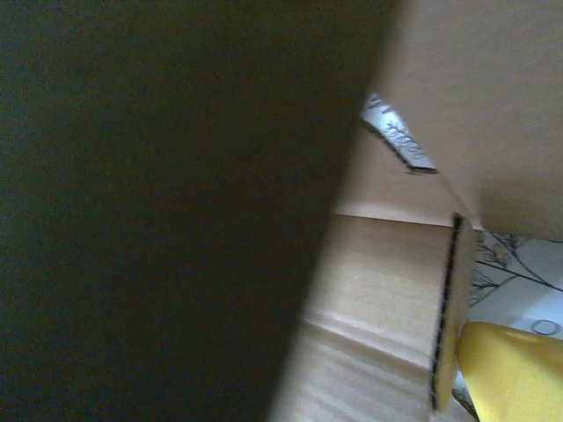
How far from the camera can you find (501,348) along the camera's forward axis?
0.251 feet

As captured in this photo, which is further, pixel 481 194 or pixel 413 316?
pixel 413 316

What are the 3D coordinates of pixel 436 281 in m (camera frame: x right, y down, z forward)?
(0.054, 0.025, 0.121)

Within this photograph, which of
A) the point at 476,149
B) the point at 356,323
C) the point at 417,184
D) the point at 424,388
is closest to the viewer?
the point at 476,149

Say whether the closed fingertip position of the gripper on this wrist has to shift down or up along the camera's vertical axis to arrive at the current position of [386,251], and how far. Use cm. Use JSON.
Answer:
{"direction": "up", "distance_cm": 1.9}

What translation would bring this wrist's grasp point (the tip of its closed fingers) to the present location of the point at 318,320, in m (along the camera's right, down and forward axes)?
(0.014, 0.012, 0.056)

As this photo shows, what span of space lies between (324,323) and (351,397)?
3.0 centimetres

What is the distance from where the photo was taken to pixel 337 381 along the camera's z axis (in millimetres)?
138

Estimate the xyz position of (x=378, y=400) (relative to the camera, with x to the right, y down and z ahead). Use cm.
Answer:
(3.5, 7.0, 12.6)

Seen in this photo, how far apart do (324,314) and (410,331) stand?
0.123 feet

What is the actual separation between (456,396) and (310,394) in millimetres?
59

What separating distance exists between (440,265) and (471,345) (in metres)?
0.038

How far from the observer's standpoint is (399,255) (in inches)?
5.17

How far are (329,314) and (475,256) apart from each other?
6.3 centimetres

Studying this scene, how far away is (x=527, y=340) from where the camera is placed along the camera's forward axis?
0.078 metres

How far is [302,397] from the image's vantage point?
14.7 cm

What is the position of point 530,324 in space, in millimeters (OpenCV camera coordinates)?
(74, 34, 101)

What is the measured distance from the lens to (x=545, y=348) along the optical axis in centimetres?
7.4

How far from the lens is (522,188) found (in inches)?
2.94

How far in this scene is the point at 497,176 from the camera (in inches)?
2.87

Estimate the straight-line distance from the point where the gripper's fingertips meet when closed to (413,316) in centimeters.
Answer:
5.5

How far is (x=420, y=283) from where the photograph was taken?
0.124 m

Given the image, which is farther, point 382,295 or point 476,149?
point 382,295

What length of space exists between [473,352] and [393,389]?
47mm

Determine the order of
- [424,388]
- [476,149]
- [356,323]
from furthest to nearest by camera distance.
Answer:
[356,323], [424,388], [476,149]

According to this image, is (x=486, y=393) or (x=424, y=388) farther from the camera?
(x=424, y=388)

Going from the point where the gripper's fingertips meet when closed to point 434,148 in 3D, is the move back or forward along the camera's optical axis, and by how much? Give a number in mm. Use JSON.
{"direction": "back", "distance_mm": 24}
